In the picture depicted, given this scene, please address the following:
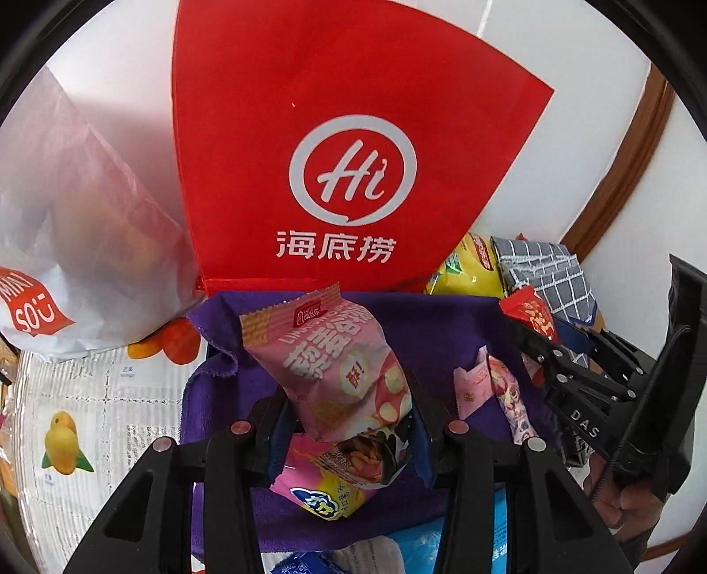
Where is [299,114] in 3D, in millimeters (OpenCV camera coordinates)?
(-26, -104, 118)

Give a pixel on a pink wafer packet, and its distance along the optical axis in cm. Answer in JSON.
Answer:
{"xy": [327, 371], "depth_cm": 8.5}

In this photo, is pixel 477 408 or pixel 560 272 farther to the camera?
pixel 560 272

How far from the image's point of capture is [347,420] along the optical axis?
8.4 cm

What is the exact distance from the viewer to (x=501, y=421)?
24.0cm

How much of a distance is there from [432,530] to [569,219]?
62.2cm

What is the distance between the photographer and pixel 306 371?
0.08 m

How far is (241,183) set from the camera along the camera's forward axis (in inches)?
5.81

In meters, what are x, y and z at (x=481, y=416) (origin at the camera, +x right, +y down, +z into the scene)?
(0.138, 0.114, 0.241)

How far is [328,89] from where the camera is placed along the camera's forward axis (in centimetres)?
10.8

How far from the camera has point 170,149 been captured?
0.625 feet

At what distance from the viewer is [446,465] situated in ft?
0.20

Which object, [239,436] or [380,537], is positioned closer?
[239,436]

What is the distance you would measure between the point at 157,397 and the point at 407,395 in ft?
0.70

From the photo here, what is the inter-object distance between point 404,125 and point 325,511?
235 millimetres

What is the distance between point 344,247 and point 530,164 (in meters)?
0.34

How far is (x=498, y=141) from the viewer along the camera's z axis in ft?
0.46
